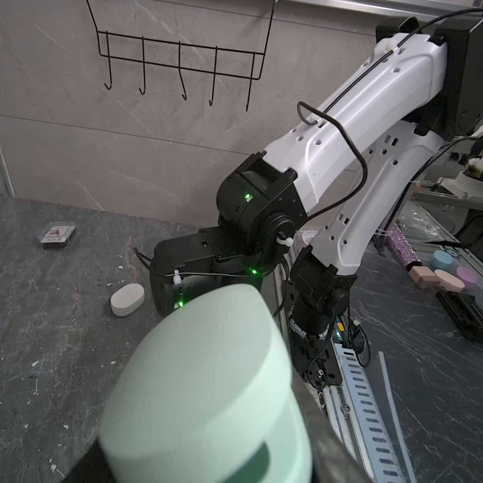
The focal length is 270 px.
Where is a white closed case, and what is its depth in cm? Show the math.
Position in the image: (127, 299)
Opposite edges: (112, 310), (143, 288)
Apparent size = √((143 - 112)² + (310 - 288)²) = 38 px
True size ≈ 6.2 cm
Depth = focal length × true size / apparent size = 270 × 6.2 / 38 = 44.1 cm
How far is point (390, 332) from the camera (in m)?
0.507
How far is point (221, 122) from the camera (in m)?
0.628
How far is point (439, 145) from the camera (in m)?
0.314
